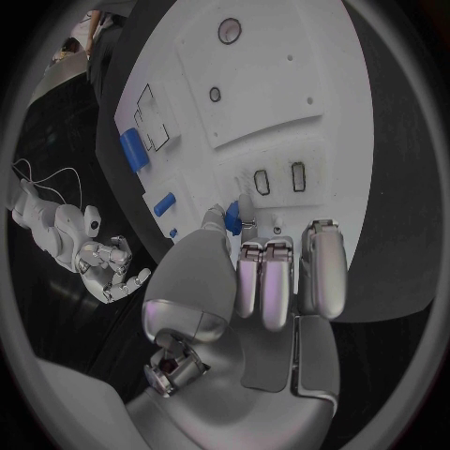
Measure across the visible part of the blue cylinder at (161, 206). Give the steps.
Physical size ≈ 3.7 cm
Edge pixels: (155, 213), (174, 196)
Size in pixels = √((174 − 155)² + (213 − 196)²) = 25 px
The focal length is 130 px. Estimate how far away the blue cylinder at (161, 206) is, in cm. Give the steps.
Distance = focal length × physical size ÷ size in pixels = 130 × 3.7 ÷ 25 = 19.2 cm
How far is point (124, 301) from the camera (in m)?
0.94
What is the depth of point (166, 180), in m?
0.19
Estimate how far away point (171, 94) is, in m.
0.11
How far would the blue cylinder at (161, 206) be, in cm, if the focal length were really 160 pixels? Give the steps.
Distance = focal length × physical size ÷ size in pixels = 160 × 3.7 ÷ 25 = 23.7 cm
